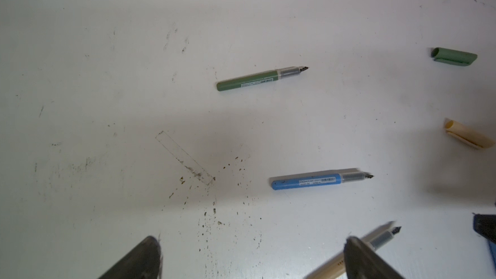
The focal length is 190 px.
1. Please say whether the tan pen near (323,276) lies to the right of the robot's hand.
yes
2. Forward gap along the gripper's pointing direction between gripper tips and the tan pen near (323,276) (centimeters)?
5.5 centimeters
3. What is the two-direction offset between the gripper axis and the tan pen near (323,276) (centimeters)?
7.6 centimeters right, then 12.1 centimeters down
